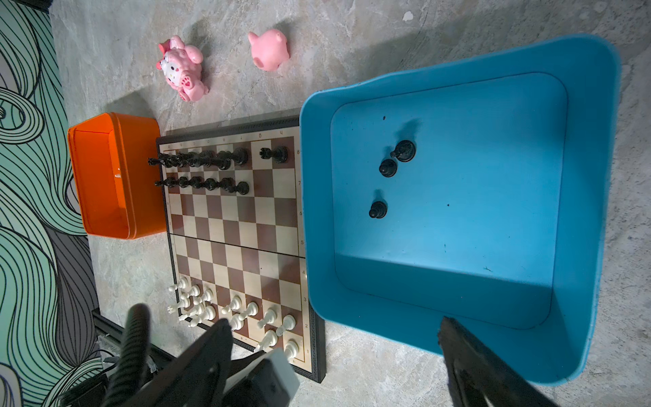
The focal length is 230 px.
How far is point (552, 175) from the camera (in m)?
0.164
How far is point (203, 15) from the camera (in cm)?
30.4
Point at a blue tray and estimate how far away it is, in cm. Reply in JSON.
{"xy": [482, 249], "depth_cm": 18.9}
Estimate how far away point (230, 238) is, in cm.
30.8
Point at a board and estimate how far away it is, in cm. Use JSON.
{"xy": [236, 236], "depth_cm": 30.3}
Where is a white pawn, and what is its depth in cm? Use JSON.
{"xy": [288, 325], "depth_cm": 26.7}
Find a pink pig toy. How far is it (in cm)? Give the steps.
Pixel: (179, 64)
Endpoints: (166, 80), (202, 55)
Size in the image = √((202 − 166)² + (80 − 55)²) = 44 px
Physical size ≈ 5.6 cm
Distance = focal length × physical size / size in the image = 230 × 5.6 / 44 = 29.3 cm
